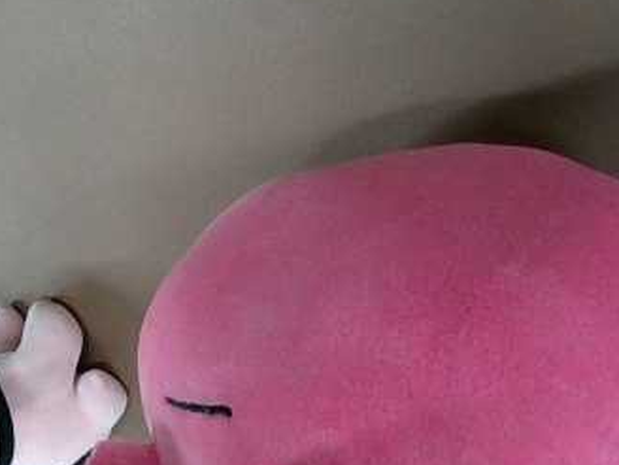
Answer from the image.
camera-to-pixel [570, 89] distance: 27 centimeters
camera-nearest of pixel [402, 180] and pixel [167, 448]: Pixel [167, 448]
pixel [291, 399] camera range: 17 centimeters
